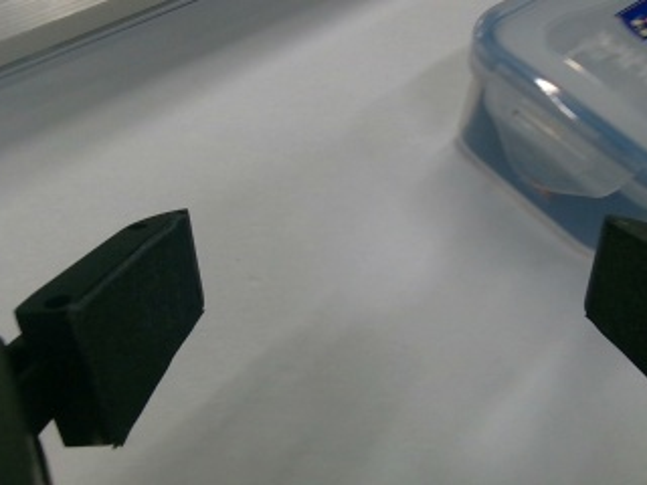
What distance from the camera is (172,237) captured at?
8.5cm

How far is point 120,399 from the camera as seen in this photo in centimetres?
7.0

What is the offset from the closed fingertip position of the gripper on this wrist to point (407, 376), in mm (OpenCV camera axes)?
(5, 39, 21)

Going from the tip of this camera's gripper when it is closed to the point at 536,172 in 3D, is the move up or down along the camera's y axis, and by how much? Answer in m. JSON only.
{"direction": "up", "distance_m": 0.025}

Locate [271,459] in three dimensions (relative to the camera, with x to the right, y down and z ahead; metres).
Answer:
(-0.014, 0.059, 0.121)

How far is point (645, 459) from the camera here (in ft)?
0.386

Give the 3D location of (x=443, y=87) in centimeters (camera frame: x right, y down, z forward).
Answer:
(5.5, -7.0, 19.5)

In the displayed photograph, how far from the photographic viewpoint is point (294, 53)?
20.6cm

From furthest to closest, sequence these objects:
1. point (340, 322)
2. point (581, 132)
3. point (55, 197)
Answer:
point (55, 197)
point (340, 322)
point (581, 132)

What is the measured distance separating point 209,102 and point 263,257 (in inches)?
3.14

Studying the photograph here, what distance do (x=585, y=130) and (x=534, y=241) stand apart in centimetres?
4.9

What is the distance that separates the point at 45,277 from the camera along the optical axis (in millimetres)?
150

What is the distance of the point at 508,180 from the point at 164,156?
5.29 inches

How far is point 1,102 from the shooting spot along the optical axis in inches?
7.48

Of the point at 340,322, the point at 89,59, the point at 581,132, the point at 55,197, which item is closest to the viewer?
the point at 581,132

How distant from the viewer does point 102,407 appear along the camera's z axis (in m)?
0.067

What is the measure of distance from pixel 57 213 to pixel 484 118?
156 mm

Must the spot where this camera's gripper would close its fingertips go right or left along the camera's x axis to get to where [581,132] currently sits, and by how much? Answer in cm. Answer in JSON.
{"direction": "right", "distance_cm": 5.3}

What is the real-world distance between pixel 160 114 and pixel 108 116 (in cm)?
2.1

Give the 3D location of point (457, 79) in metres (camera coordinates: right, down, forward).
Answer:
(0.062, -0.075, 0.197)

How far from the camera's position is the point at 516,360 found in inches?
5.22

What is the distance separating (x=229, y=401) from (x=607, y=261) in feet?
0.342

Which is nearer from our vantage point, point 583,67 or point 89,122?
point 583,67

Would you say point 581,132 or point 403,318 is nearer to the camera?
point 581,132

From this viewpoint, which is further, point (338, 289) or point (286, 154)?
point (286, 154)

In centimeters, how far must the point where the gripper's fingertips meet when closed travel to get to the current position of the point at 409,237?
4.7

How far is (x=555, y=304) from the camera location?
0.466 ft
